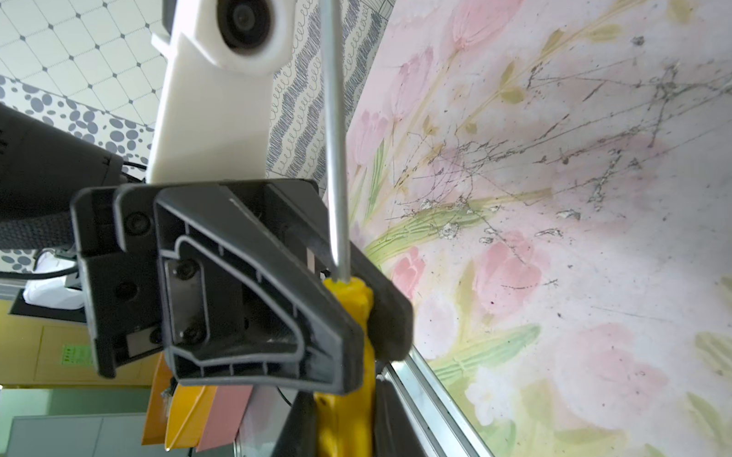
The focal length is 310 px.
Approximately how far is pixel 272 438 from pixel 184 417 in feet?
0.985

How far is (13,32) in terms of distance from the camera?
394mm

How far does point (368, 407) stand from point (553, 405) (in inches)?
8.96

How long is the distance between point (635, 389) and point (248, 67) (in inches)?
10.94

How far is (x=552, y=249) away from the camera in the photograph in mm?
266

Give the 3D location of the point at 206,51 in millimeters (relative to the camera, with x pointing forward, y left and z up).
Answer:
(98, 54, 56)

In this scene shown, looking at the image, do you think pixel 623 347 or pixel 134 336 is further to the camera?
pixel 623 347

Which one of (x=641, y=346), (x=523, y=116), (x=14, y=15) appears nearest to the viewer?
(x=641, y=346)

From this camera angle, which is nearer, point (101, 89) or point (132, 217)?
point (132, 217)

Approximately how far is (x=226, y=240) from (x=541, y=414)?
27.0 cm

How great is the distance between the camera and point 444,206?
1.215ft

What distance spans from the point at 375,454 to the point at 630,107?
0.939 feet

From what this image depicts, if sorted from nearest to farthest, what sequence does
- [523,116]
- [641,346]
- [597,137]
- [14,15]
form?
[641,346] < [597,137] < [523,116] < [14,15]

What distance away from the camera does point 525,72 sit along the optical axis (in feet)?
1.047

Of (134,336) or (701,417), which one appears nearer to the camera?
(134,336)

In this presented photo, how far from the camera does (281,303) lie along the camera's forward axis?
0.256ft

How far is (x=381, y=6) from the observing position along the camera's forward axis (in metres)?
0.606

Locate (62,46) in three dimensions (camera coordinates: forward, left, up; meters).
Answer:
(0.424, 0.460, 0.258)

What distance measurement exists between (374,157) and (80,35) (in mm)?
483

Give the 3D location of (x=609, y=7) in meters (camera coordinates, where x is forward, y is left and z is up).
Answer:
(0.268, -0.200, 0.171)

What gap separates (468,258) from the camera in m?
0.329

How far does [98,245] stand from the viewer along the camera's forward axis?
98mm

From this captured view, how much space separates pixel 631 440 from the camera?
207mm
